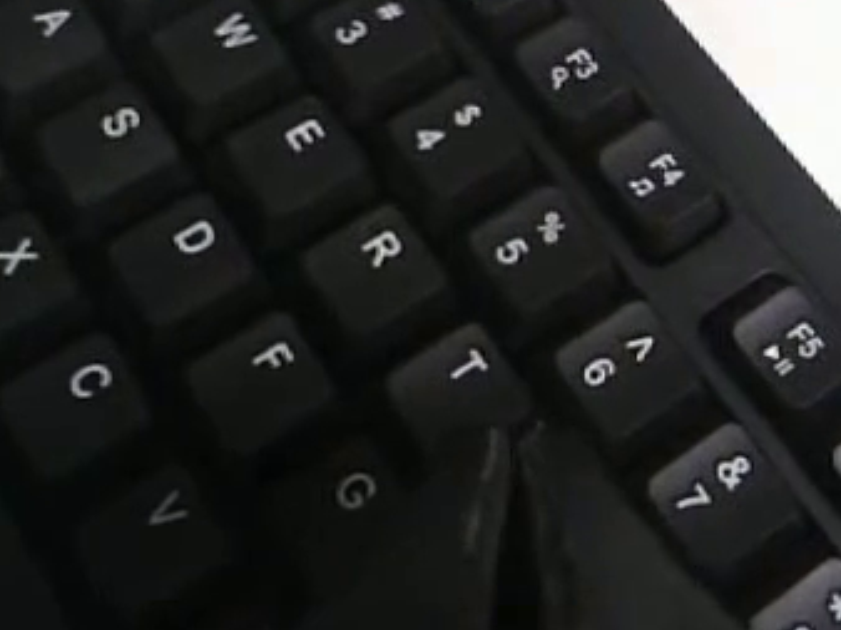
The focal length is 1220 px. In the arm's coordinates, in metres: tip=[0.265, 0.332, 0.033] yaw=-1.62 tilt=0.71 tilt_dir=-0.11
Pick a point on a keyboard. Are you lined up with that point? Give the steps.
Keyboard: at (202, 135)
Spot straight below the gripper: (495, 595)
Gap right in the image ≈ -0.039 m
Gap up in the image ≈ 0.056 m
Image right, in the arm's axes = (cos(yaw), sin(yaw)) = (cos(-1.62), sin(-1.62)) = (-0.049, -0.999)
Image up, in the arm's axes = (-sin(yaw), cos(yaw)) = (0.999, -0.049)
Move = gap right × image right + gap up × image up = -0.039 × (-0.049, -0.999) + 0.056 × (0.999, -0.049) = (0.058, 0.036) m
New position = tip + move = (0.265, 0.332) + (0.058, 0.036) = (0.323, 0.368) m
Distance to move = √(0.058² + 0.036²) = 0.068 m
Lined up (within 0.02 m)? 0.068 ≥ 0.02, so no
